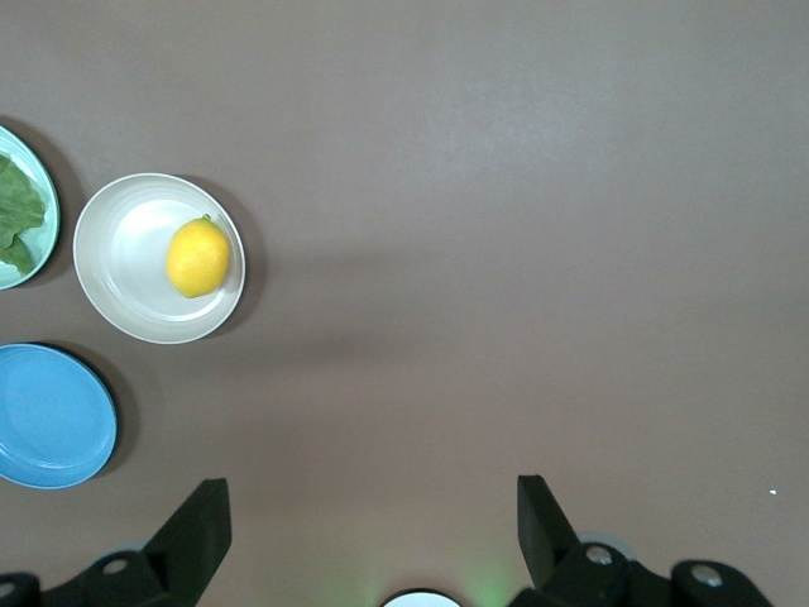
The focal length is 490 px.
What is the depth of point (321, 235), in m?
0.575
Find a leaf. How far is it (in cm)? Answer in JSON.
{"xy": [15, 256], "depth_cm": 56.7}
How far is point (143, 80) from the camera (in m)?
0.539
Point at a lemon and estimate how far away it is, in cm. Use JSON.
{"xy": [197, 256], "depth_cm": 51.8}
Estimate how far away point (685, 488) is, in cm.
64.1
